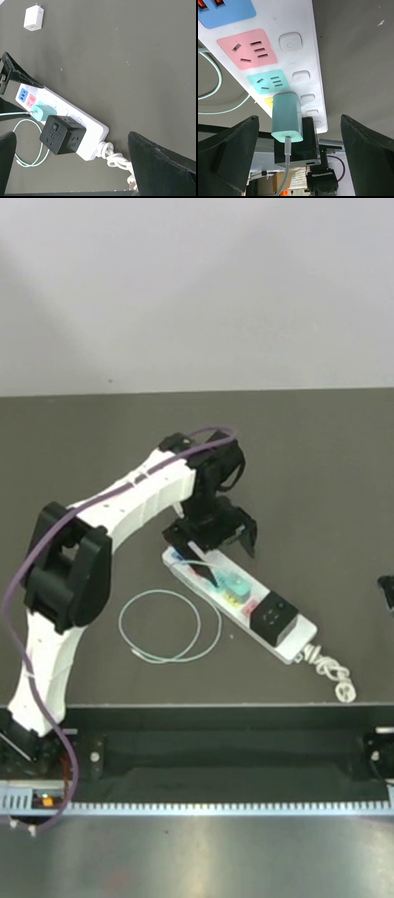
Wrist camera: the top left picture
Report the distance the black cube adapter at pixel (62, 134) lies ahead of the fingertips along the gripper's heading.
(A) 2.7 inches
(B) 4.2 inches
B
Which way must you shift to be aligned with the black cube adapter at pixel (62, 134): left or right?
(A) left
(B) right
A
